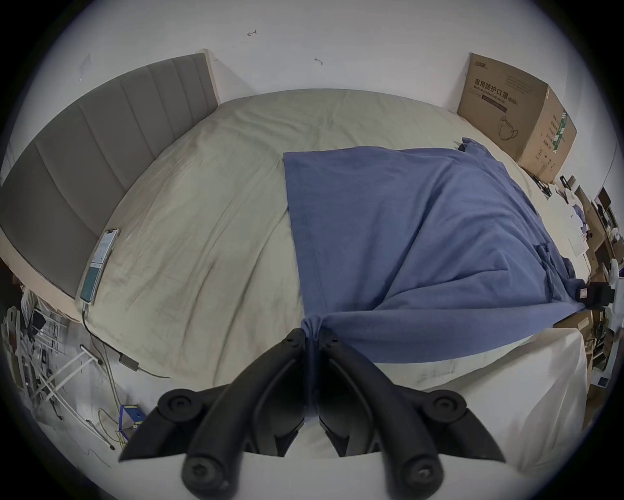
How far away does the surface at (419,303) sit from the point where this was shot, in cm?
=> Maybe 14.3 cm.
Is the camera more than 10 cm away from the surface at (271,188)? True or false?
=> True
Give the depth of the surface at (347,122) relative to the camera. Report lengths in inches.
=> Approximately 15.9 in.
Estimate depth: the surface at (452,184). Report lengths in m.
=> Approximately 0.227 m.
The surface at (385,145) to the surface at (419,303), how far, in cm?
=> Around 33.4 cm.
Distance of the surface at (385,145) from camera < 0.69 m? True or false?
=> True
